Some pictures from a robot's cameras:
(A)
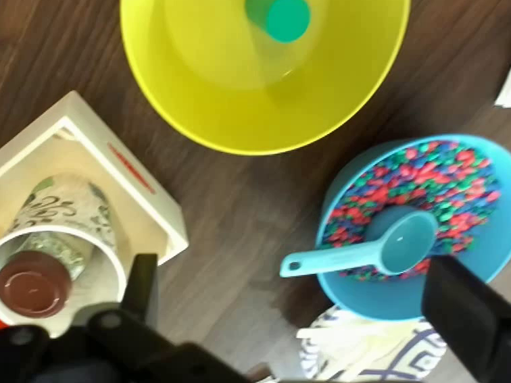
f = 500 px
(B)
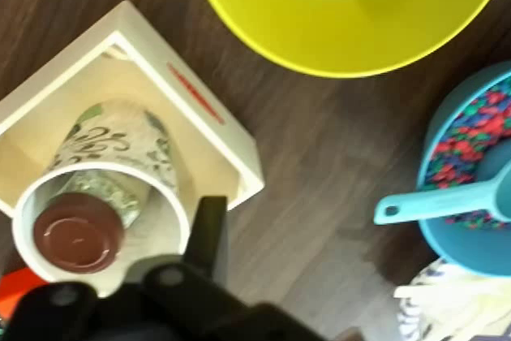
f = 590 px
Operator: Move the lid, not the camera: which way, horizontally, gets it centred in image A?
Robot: Right
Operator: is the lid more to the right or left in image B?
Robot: Left
